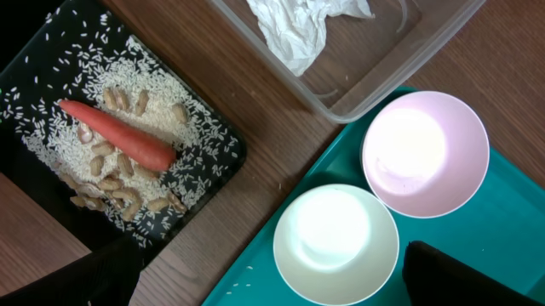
**distance from camera to pixel (31, 104) (centimetres)?**
About 29.6 cm

**So is pixel (217, 163) further from the camera than 20 cm, would you say?**
Yep

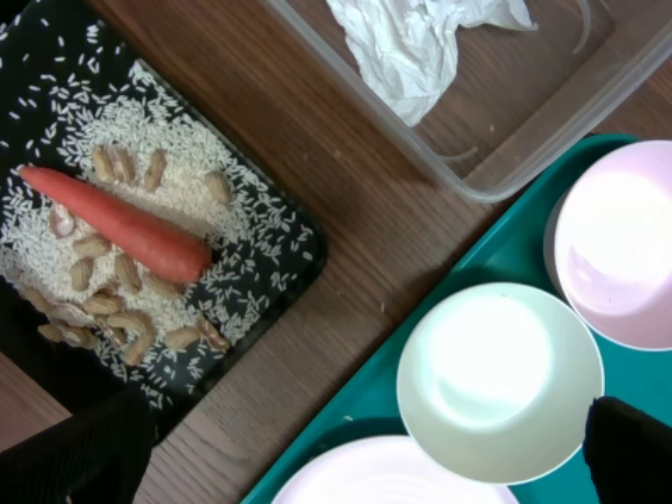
**distance from camera to pixel (413, 179) (centimetres)?**
About 29.8 cm

**So is pixel (247, 185) further from the camera than 44 cm, would you say?**
Nope

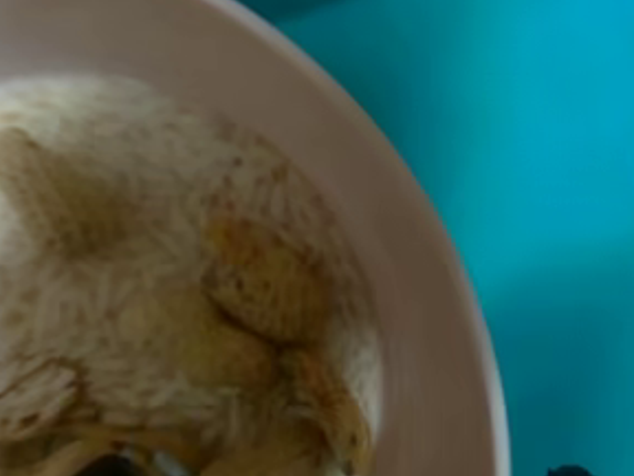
**distance from camera to pixel (225, 318) (centimetres)?**
About 10.4 cm

**So is pixel (615, 12) further from the camera than 20 cm, would you say?**
Nope

